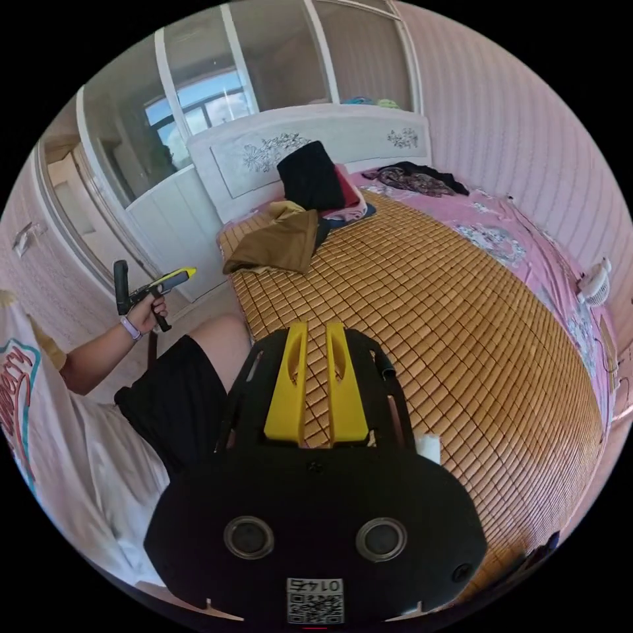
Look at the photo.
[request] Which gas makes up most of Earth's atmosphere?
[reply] Nitrogen
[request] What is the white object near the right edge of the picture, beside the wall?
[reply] A small fan
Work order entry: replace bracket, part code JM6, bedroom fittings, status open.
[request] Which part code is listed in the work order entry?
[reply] JM6
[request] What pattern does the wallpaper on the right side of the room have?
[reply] It has vertical stripes.
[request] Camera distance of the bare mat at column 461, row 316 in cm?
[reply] 36.6 cm.
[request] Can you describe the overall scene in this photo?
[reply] A fisheye view shows a bedroom with a large bed, some folded fabric items on it, and pale striped walls. A person in a light top and black shorts sits at the left holding a gripper device, while another gripper with yellow fingers fills the foreground. Behind the bed is a white-framed glass partition.
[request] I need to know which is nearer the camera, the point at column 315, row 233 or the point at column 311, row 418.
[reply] The point at column 311, row 418.
